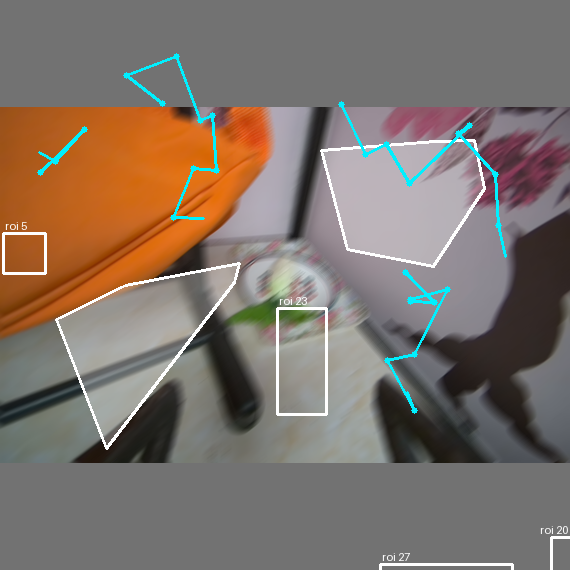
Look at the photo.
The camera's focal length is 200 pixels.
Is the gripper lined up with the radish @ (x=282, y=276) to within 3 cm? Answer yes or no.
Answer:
No
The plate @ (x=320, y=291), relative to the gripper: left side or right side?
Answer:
Right
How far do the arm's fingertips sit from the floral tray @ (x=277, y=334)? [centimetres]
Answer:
24.6 cm
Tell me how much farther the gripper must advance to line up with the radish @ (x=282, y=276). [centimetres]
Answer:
29.3 cm
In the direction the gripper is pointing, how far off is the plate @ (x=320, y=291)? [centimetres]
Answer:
32.3 cm
